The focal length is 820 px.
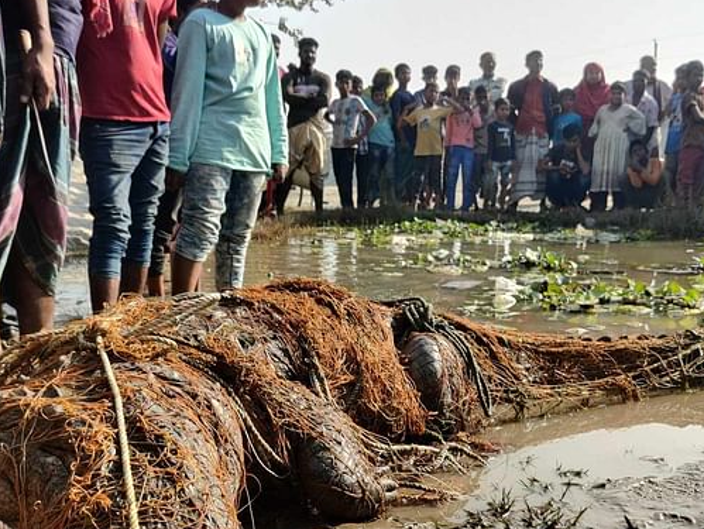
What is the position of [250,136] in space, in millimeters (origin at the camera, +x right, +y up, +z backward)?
(-641, 805, -5232)

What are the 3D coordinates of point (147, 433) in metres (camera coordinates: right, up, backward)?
(-0.58, -0.48, -2.31)

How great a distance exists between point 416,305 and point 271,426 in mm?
1686

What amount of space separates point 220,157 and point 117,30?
923 mm

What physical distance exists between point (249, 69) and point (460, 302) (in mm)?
3023

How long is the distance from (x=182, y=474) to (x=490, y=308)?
16.8ft

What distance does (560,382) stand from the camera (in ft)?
15.5

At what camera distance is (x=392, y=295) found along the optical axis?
744cm

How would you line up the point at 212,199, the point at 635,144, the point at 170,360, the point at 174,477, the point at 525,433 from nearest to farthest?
the point at 174,477 < the point at 170,360 < the point at 525,433 < the point at 212,199 < the point at 635,144

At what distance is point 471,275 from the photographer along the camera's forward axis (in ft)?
29.3

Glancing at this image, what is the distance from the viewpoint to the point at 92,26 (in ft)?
15.2

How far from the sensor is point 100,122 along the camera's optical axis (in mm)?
4663

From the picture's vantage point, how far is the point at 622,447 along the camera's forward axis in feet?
12.7

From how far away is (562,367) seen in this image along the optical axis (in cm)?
478

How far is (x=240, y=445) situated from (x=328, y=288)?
1.35 meters

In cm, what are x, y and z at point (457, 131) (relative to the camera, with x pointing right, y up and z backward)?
(195, 244, -1546)

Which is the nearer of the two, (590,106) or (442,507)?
(442,507)

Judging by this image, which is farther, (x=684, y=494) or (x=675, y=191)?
(x=675, y=191)

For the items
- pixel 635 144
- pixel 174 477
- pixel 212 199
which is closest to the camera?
pixel 174 477

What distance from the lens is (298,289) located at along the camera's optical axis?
394 cm

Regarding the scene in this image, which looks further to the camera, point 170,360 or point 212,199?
point 212,199

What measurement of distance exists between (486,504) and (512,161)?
13.0 meters

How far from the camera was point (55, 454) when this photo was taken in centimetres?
220
